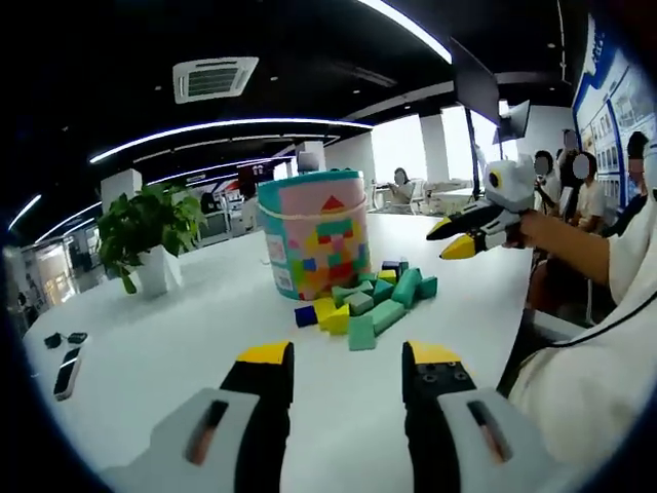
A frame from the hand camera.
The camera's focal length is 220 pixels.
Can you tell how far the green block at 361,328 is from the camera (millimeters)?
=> 243 mm
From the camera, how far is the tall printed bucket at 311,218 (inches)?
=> 12.4 in
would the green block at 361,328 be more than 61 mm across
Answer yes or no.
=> no
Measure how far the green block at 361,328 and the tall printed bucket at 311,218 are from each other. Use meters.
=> 0.170 m
